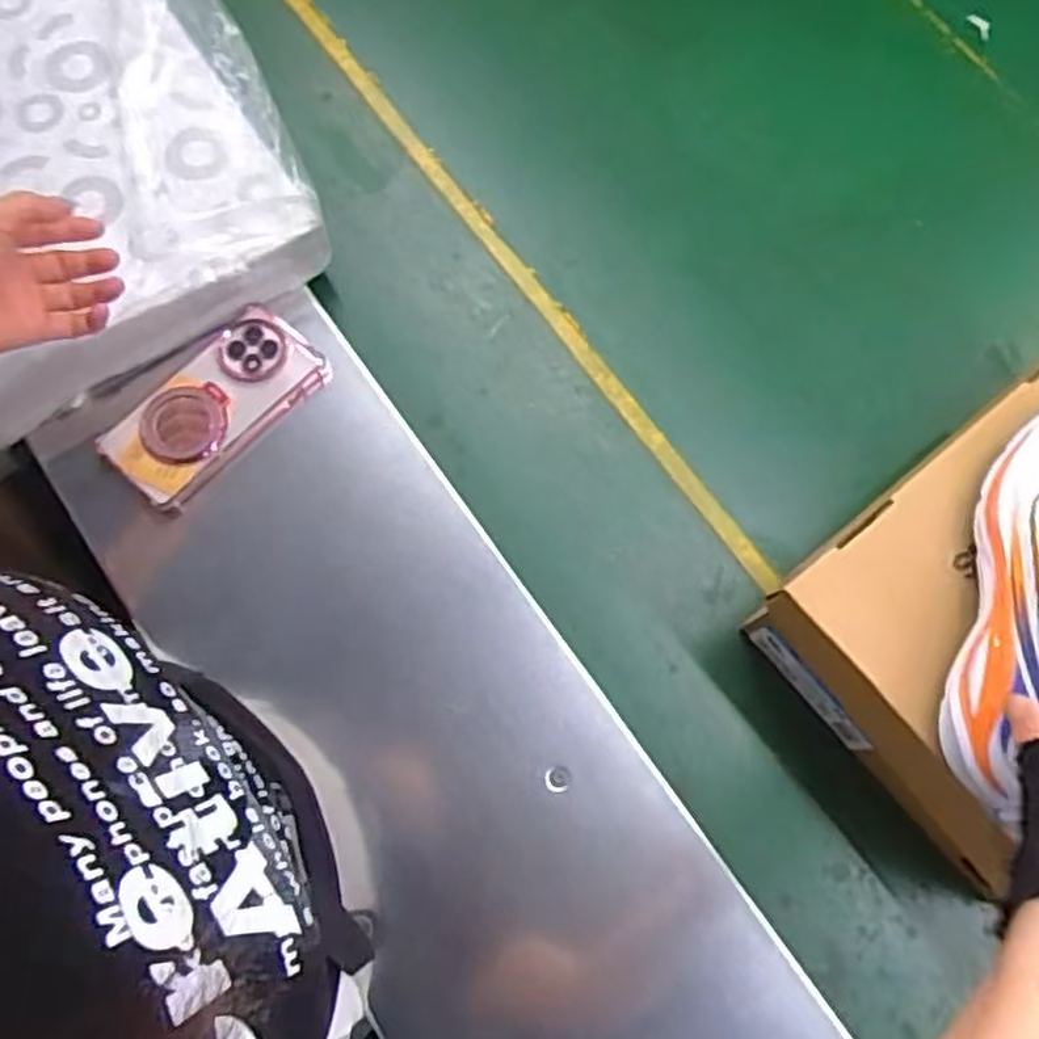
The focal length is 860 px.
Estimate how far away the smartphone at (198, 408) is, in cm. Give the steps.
Edge pixels: (126, 480), (300, 332)
Physical size across the line of sight: about 16.8 cm
Size in the image = sqrt((300 - 126)^2 + (480 - 332)^2) = 228 px
Distance from the camera = focal length * physical size / size in the image = 860 * 16.8 / 228 = 63.4 cm
